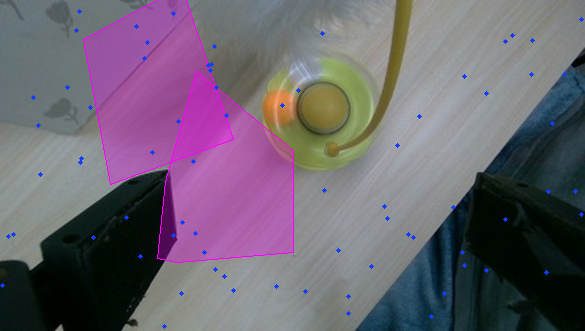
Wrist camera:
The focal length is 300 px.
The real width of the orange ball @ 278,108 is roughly 2.4 centimeters.
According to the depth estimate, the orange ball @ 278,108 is 21.0 centimeters from the camera.
